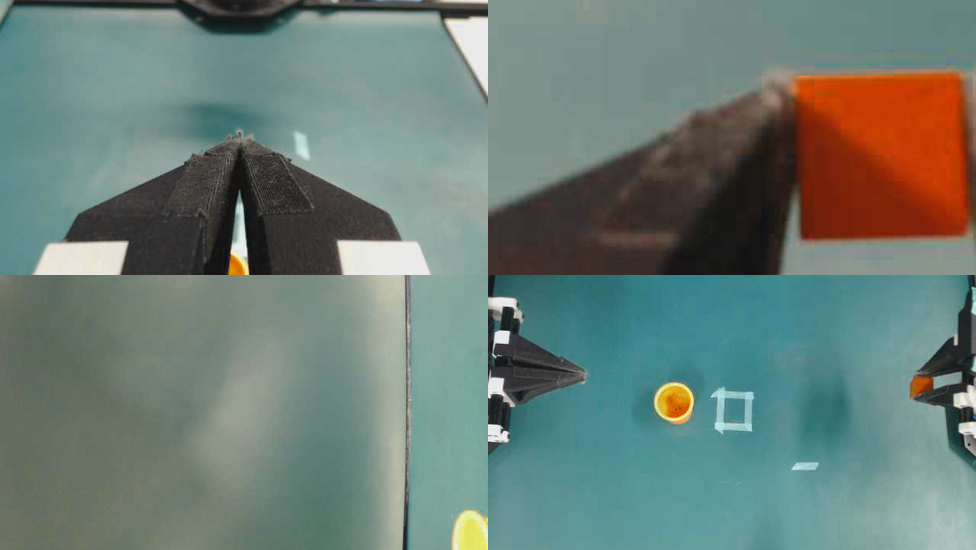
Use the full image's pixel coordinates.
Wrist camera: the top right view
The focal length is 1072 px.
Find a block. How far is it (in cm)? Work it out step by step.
Pixel: (881, 153)
Edges: (798, 159), (965, 152)
Span in pixels = √((965 − 798)² + (159 − 152)²) = 167 px
True span ≈ 2.4 cm
Distance = focal length × true span / span in pixels = 1072 × 2.4 / 167 = 15.4 cm
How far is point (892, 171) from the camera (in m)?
0.154
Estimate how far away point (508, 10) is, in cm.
32.1
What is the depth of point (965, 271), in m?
0.310
